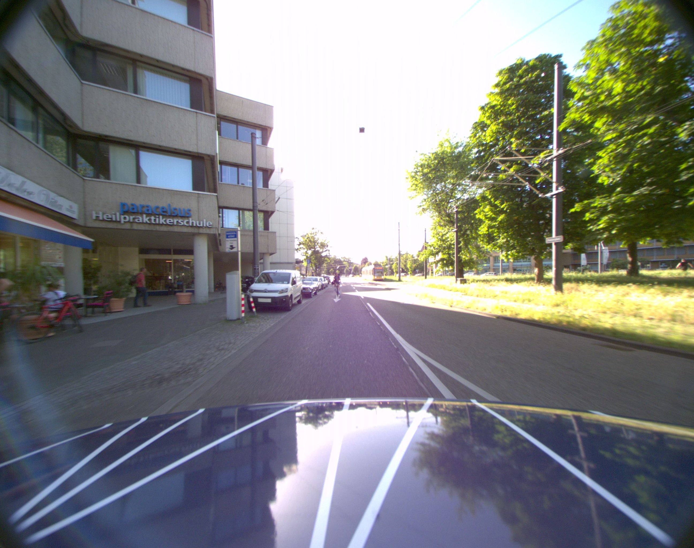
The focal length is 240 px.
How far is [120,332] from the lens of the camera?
6.99 meters

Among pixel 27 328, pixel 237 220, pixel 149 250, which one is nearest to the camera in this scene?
pixel 27 328

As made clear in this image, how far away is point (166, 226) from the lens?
36.2ft

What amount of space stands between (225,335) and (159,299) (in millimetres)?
12766

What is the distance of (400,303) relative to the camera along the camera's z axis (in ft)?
44.8

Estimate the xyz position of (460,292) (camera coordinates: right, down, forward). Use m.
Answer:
(8.63, 1.21, 18.76)

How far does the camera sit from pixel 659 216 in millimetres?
10983

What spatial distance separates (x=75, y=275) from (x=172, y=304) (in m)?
3.73

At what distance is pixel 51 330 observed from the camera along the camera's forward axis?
18.8 ft

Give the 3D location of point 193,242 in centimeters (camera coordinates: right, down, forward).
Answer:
(-909, -199, 1434)

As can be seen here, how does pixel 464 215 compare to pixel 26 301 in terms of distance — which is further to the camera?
pixel 464 215

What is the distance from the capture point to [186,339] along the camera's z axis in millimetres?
6362

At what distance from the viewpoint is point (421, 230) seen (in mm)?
31839

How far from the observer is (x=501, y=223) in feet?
54.1

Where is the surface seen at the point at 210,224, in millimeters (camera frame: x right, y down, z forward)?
(-7155, -2689, 12663)

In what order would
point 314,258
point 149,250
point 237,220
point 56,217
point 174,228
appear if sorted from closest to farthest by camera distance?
point 56,217 → point 174,228 → point 149,250 → point 237,220 → point 314,258

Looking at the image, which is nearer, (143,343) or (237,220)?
(143,343)

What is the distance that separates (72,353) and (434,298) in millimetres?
13541

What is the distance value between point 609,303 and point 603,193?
259 inches

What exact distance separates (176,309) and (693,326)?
1795 centimetres

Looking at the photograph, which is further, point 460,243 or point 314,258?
point 314,258

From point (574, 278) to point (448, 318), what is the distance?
1869cm

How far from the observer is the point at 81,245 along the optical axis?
7710 millimetres
